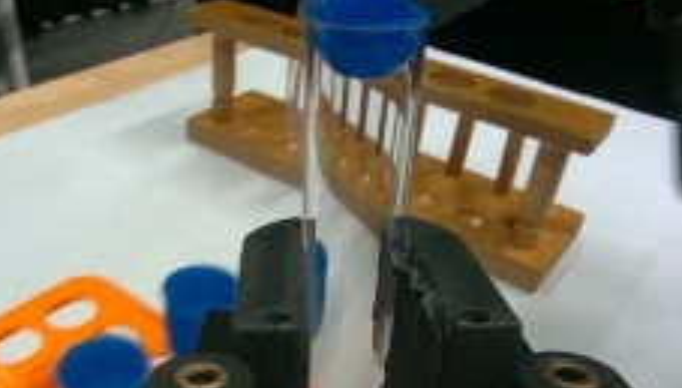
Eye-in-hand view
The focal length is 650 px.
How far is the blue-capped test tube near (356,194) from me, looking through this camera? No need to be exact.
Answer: 8 cm
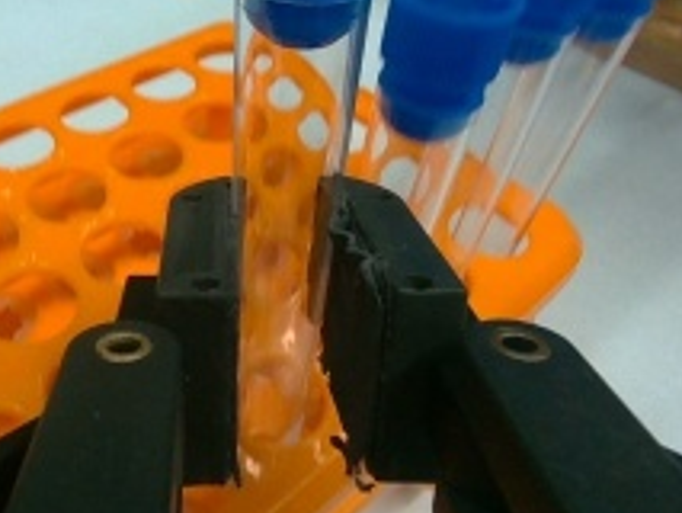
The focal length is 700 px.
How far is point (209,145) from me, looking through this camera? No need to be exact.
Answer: 17 cm
